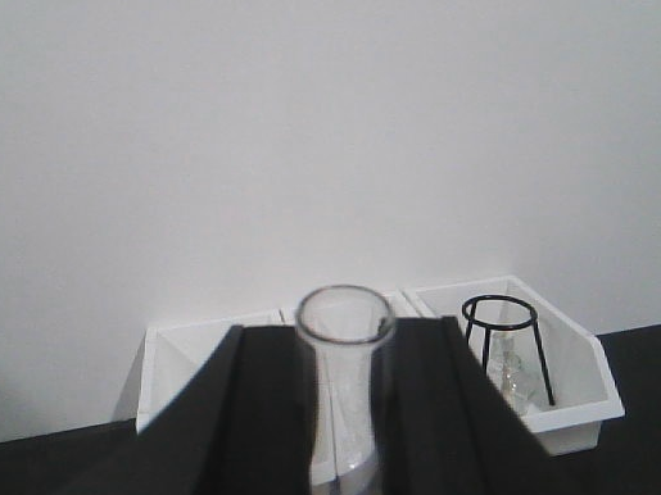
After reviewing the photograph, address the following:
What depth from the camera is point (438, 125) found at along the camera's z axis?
759 millimetres

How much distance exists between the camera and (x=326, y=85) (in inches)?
27.97

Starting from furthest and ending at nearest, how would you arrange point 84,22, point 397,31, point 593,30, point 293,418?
point 593,30 → point 397,31 → point 84,22 → point 293,418

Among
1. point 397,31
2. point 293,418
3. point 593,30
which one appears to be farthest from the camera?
point 593,30

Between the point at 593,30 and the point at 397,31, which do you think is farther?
the point at 593,30

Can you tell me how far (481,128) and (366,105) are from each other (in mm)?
153

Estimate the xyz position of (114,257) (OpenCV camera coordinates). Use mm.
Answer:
(-243, 10, 723)

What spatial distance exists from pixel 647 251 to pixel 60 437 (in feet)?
2.627

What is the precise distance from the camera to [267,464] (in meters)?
0.084

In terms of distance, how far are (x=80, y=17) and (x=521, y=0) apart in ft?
1.601

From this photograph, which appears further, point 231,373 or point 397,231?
point 397,231

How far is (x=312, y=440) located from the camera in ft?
0.305

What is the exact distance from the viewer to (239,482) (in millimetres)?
81

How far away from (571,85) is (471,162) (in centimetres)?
15.8

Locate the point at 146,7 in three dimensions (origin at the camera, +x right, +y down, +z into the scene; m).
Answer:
(-0.187, -0.246, 0.641)

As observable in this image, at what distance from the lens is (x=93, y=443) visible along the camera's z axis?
75.4cm

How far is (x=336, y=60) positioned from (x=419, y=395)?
2.143 ft

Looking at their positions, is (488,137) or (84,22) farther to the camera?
(488,137)

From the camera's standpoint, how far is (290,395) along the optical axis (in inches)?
3.75

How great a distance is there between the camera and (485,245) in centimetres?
83.3

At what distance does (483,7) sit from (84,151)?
47.5 cm

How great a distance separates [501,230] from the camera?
831mm

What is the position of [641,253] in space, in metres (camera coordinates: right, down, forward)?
(0.436, 0.008, 0.894)
